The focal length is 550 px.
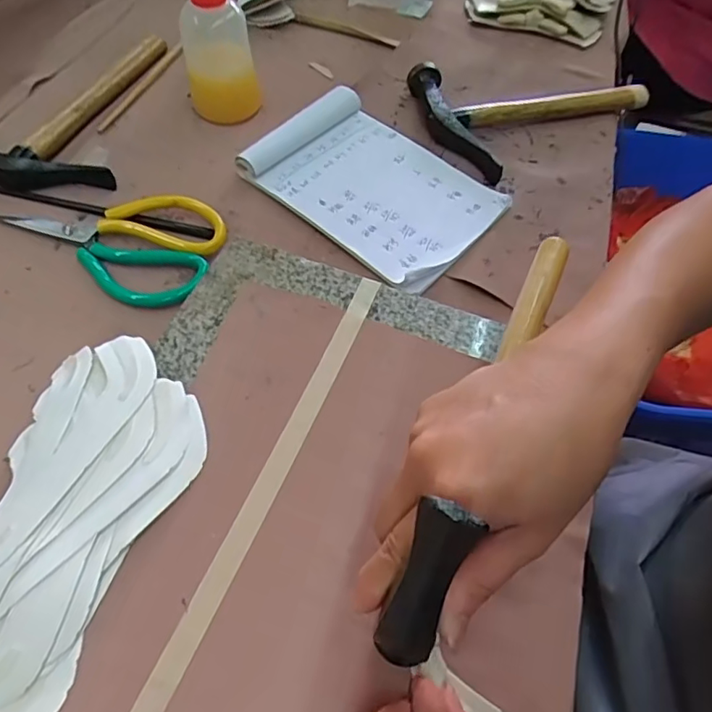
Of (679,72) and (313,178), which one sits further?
(679,72)

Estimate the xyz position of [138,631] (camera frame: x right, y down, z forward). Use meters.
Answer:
(-0.110, 0.140, 0.286)

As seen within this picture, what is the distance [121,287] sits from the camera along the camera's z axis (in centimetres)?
41.9

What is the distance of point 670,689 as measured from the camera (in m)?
0.275

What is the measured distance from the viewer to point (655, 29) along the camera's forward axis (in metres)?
0.851

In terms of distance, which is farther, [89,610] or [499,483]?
[89,610]

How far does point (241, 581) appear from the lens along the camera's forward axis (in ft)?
0.977

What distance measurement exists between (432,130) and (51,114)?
348mm

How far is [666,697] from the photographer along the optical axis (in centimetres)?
27.5

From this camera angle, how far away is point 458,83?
57.3 centimetres

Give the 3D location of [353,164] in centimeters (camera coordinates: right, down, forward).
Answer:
(-0.2, -17.3, 49.5)

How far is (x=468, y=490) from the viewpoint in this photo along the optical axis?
0.203 meters

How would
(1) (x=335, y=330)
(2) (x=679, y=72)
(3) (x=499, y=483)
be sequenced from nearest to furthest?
(3) (x=499, y=483) < (1) (x=335, y=330) < (2) (x=679, y=72)

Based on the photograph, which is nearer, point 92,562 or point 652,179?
point 92,562

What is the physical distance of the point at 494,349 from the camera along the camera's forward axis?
1.259 feet

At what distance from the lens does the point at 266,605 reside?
11.54 inches

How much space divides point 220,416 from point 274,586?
107mm

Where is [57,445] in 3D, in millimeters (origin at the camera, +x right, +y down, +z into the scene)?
(-168, 50, 316)

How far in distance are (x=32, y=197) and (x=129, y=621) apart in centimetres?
35.0

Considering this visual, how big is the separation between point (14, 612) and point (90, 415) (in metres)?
0.104

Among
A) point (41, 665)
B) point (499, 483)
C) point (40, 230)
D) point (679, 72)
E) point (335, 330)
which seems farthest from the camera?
point (679, 72)

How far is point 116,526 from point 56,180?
319mm

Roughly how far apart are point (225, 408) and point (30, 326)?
0.575 feet
